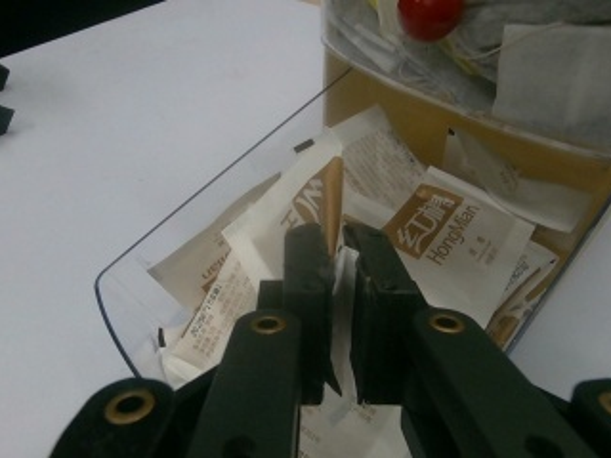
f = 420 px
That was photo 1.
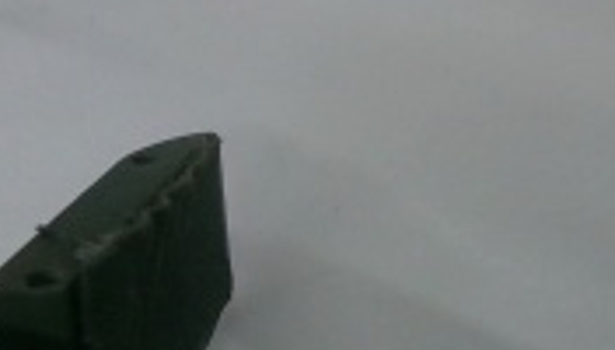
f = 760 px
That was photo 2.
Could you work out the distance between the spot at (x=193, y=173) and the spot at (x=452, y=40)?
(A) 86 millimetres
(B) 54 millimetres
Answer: B
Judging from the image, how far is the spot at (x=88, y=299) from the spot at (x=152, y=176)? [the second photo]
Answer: 19 millimetres.
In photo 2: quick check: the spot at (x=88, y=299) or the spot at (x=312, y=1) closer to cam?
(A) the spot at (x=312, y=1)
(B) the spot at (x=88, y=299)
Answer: B
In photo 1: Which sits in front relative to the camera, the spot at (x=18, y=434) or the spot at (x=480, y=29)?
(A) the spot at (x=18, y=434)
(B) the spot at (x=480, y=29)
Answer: B
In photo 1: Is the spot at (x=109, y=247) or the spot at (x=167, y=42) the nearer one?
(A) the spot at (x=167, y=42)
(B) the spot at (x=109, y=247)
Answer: B
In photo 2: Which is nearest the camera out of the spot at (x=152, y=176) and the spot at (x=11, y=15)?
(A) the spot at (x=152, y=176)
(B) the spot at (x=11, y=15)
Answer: A
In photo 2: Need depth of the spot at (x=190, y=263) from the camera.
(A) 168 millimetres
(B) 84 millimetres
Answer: B
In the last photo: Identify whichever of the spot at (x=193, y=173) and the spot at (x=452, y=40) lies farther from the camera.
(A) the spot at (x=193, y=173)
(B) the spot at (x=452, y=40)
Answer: B
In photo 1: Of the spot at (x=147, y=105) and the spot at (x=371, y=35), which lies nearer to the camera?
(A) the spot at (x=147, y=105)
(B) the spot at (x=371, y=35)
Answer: B
